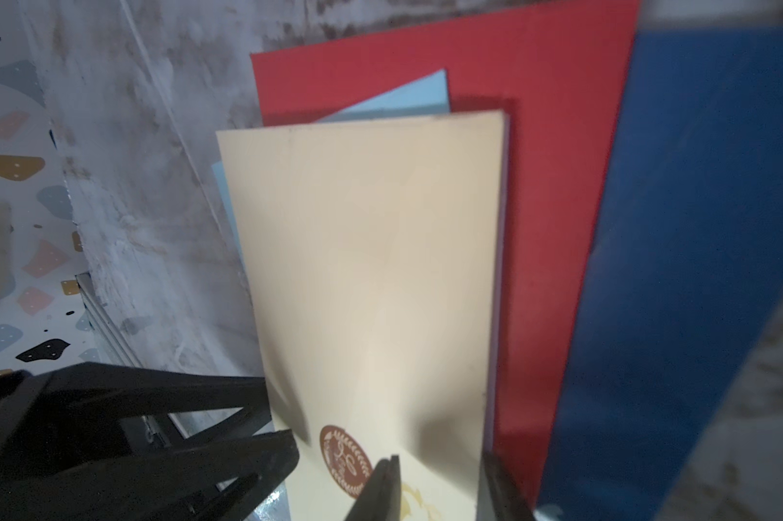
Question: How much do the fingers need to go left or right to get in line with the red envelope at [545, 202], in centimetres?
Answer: 2.1 cm to the right.

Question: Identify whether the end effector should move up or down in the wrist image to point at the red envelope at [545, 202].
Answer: Up.

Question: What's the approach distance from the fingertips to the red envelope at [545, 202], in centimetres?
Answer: 0.5 cm.

